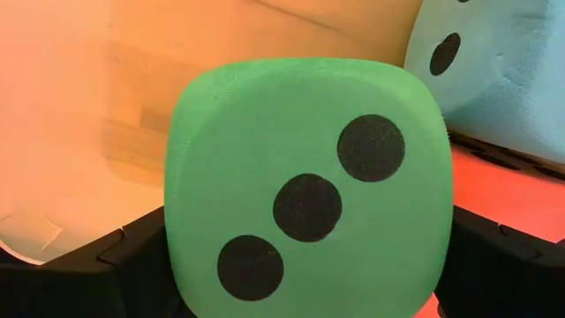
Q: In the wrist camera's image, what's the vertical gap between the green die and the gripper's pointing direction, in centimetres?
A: Up by 2.5 cm
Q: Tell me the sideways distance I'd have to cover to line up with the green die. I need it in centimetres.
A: Left by 0.4 cm
